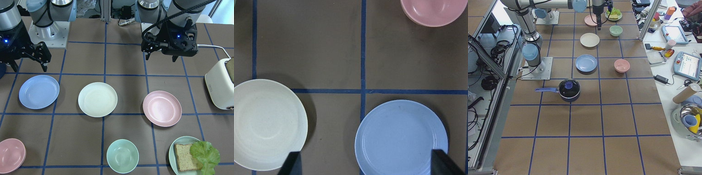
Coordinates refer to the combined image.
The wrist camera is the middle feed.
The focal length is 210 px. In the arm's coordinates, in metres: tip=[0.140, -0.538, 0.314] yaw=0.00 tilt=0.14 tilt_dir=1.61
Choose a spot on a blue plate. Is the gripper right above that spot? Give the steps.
Blue plate: pixel (400, 143)
Going straight down, the gripper lands at: (356, 110)
Error right in the picture ≈ 0.097 m
Error up in the picture ≈ -0.077 m
Picture right, in the arm's axes = (cos(yaw), sin(yaw)) = (cos(0.00), sin(0.00)) = (1.000, 0.000)
Picture up, in the arm's axes = (-sin(yaw), cos(yaw)) = (0.000, 1.000)
Move = error right × picture right + error up × picture up = 0.097 × (1.000, 0.000) + (-0.077) × (0.000, 1.000) = (0.097, -0.077) m
Goal = tip + move = (0.140, -0.538) + (0.097, -0.077) = (0.237, -0.615) m
Length of the move = √(0.097² + (-0.077)²) = 0.124 m
Lined up (within 0.02 m)? 0.124 ≥ 0.02, so no
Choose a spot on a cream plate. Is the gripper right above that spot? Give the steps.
Cream plate: pixel (261, 124)
Going straight down, the gripper lands at: (356, 110)
Error right in the picture ≈ -0.215 m
Error up in the picture ≈ -0.028 m
Picture right, in the arm's axes = (cos(yaw), sin(yaw)) = (cos(0.00), sin(0.00)) = (1.000, 0.000)
Picture up, in the arm's axes = (-sin(yaw), cos(yaw)) = (0.000, 1.000)
Move = error right × picture right + error up × picture up = -0.215 × (1.000, 0.000) + (-0.028) × (0.000, 1.000) = (-0.215, -0.028) m
Goal = tip + move = (0.140, -0.538) + (-0.215, -0.028) = (-0.075, -0.566) m
Length of the move = √((-0.215)² + (-0.028)²) = 0.217 m
Lined up (within 0.02 m)? 0.217 ≥ 0.02, so no
